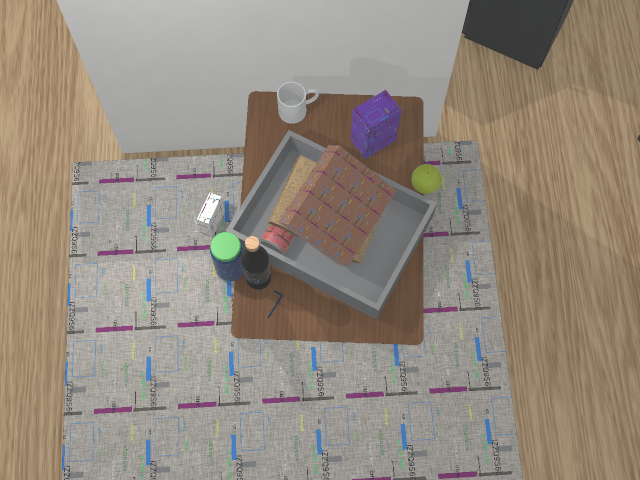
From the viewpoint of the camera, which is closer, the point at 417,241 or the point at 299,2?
the point at 417,241

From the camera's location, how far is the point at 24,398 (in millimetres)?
2841

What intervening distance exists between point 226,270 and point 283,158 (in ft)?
1.118

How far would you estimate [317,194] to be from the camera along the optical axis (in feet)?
6.959

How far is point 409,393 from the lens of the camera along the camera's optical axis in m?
2.165

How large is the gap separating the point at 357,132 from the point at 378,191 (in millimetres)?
202

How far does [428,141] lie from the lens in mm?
3148

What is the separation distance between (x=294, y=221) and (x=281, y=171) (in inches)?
11.20

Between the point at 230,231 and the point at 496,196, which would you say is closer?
the point at 230,231

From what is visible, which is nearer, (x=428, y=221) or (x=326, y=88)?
(x=428, y=221)

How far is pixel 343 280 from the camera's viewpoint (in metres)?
2.257

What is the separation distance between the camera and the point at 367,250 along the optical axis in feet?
7.493

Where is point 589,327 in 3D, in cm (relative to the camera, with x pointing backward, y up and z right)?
(-292.1, -26.7, 82.1)

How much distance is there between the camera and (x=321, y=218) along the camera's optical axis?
2.131 metres

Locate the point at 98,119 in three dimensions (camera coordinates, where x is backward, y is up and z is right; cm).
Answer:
(-317.6, 39.9, -73.3)

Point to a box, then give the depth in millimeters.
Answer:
(338, 205), 2144 millimeters

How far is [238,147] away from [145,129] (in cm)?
31.8

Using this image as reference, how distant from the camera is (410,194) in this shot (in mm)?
2258
